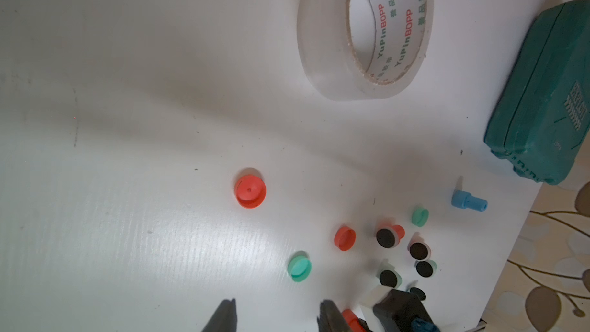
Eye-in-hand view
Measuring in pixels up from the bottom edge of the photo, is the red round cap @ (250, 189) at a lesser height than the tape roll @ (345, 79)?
Yes

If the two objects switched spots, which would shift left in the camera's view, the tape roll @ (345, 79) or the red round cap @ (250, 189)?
The tape roll

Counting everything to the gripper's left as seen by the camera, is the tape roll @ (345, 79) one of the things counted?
No

